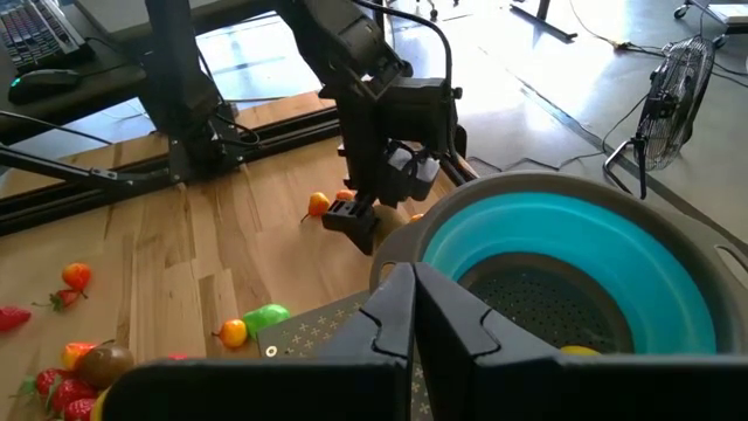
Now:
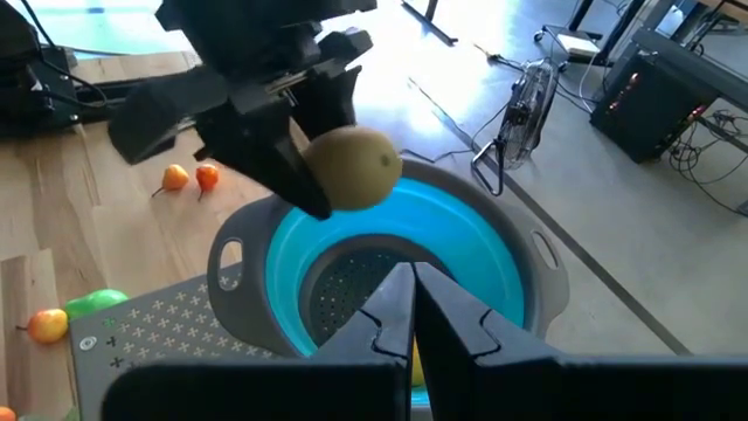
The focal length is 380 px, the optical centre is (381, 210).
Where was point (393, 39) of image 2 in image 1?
[503, 45]
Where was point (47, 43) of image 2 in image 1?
[220, 100]
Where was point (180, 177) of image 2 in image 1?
[323, 203]
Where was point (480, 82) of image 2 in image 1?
[608, 76]
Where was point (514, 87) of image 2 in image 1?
[654, 75]
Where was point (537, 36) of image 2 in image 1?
[678, 13]
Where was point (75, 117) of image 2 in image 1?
[240, 158]
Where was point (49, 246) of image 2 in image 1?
[229, 266]
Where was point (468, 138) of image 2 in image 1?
[597, 140]
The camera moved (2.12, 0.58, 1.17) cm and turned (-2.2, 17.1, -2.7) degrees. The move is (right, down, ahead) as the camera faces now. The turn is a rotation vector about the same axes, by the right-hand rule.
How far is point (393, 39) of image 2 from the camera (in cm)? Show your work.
Match in image 1: (503, 45)
Lens distortion: small
Corrected for the turn = (503, 45) rotated by (2.2, -17.1, 2.7) degrees = (394, 39)
Shift in x = 394 − 393 = 1 px, too small to triangulate
Depth by eye ≈ 291.4 cm
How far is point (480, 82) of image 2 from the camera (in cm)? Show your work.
Match in image 1: (608, 76)
Lens distortion: small
Corrected for the turn = (608, 76) rotated by (2.2, -17.1, 2.7) degrees = (481, 84)
Shift in y = 84 − 82 = 2 px, too small to triangulate
Depth by eye ≈ 273.4 cm
